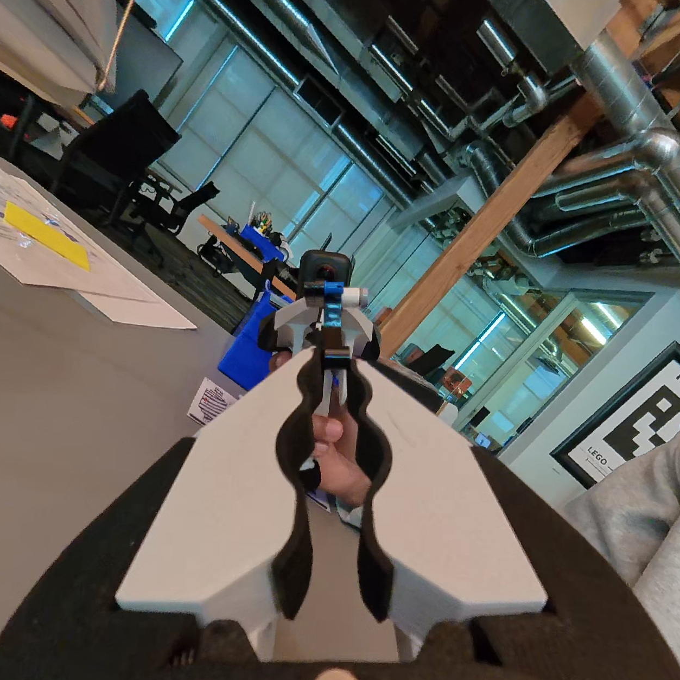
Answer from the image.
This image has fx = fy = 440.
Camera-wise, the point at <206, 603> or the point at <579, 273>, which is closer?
the point at <206, 603>
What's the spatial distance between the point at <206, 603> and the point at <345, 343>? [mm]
about 217 mm
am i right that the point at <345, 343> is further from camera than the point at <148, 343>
no
